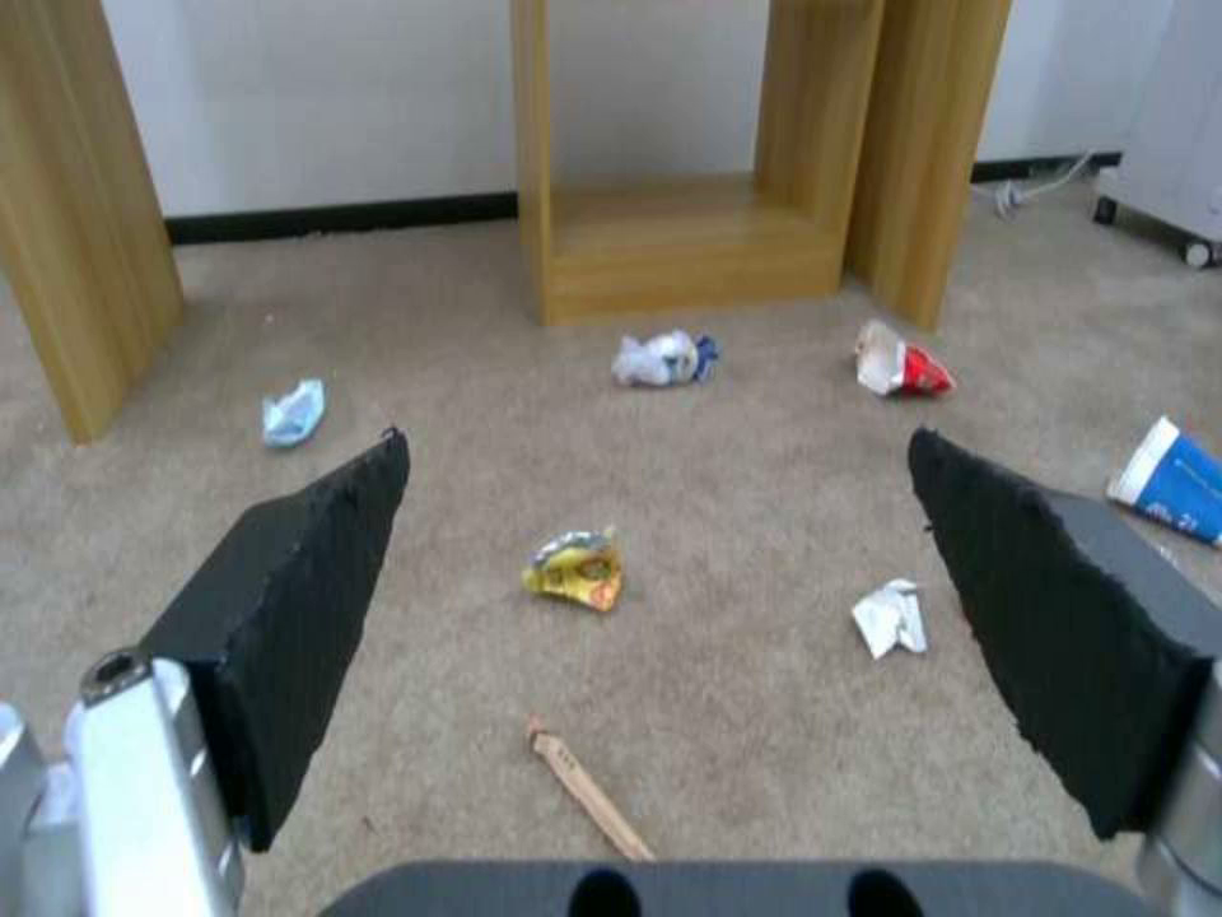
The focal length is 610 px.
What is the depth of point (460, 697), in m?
0.554
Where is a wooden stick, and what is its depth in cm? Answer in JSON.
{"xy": [588, 789], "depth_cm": 48.4}
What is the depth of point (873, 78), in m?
1.126
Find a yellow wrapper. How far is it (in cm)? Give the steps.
Location: (577, 568)
Endpoints: (520, 577), (622, 568)
Apparent size = √((622 − 520)² + (577 − 568)²) = 102 px
True size ≈ 10.5 cm
Distance from the camera = focal length × true size / apparent size = 610 × 10.5 / 102 = 62.8 cm
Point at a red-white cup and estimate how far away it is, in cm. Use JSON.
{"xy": [900, 364], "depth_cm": 89.3}
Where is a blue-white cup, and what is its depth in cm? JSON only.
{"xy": [1171, 480], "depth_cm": 71.2}
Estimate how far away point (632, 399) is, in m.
0.907
